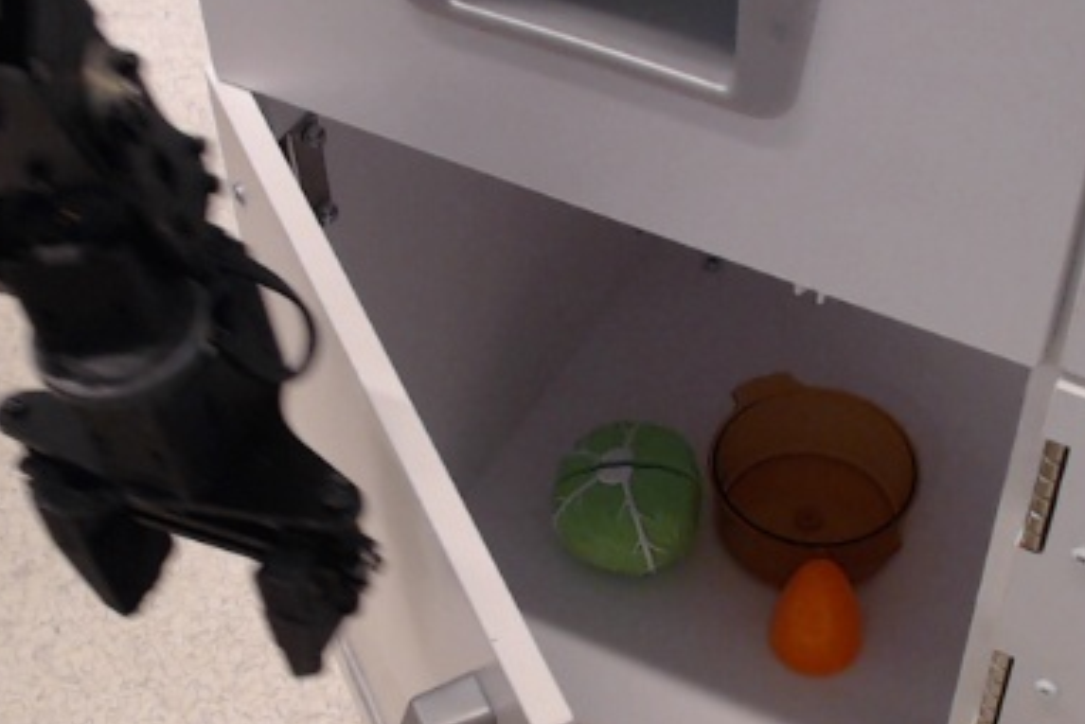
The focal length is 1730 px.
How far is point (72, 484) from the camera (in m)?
0.44
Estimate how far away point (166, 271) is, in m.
0.38
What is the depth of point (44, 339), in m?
0.38
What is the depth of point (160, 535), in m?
0.48
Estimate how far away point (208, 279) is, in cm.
40.0
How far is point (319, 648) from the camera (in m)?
0.44
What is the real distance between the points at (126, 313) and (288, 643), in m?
0.11
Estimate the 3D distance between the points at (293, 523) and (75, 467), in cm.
7.1
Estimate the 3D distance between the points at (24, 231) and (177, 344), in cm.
4.2
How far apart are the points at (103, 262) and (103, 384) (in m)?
0.03
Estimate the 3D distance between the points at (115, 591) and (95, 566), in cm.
1.2
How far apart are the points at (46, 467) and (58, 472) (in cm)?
0.4
